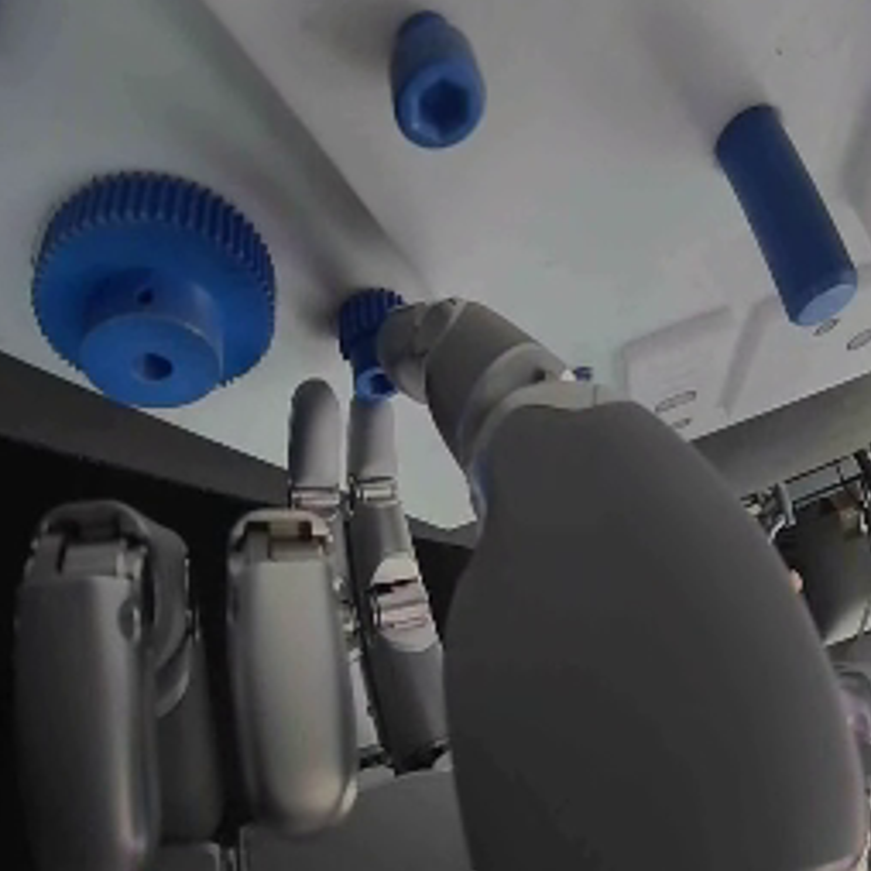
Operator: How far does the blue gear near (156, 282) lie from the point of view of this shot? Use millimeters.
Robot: About 81 millimeters
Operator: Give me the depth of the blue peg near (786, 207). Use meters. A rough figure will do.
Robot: About 0.07 meters
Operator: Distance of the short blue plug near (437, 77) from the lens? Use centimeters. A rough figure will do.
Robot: About 5 centimeters
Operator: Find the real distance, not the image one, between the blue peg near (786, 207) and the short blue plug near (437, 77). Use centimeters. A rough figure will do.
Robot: About 7 centimeters
